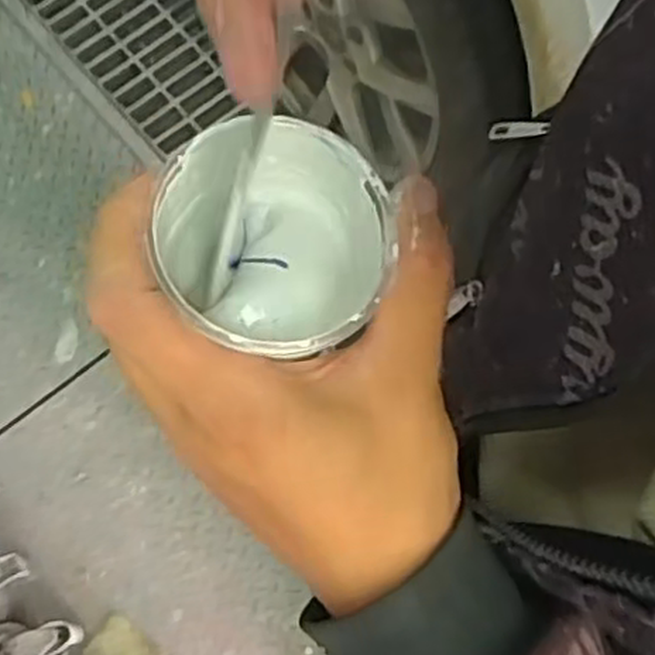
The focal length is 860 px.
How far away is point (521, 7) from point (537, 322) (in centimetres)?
70.4

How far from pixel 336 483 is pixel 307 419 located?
0.81 inches

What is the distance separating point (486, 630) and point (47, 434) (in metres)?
1.202

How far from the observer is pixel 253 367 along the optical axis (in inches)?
9.59

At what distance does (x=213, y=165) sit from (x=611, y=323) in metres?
0.140

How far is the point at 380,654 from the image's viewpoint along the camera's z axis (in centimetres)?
24.5

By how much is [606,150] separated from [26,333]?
1246 millimetres

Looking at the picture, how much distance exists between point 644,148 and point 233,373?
0.526ft

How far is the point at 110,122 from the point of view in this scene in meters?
1.550

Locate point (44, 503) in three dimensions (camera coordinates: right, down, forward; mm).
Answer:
(-448, 278, 1301)

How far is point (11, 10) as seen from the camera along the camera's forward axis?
5.321ft

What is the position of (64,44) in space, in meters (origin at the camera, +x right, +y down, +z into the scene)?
(-0.501, -0.532, 1.623)

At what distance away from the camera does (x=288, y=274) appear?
0.917 ft

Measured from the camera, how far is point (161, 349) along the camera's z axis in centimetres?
23.5

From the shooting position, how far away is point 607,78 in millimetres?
321

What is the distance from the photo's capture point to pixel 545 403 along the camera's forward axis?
0.994 ft

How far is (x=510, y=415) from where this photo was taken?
0.316 m

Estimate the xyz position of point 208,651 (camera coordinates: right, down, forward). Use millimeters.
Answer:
(-186, 503, 1285)
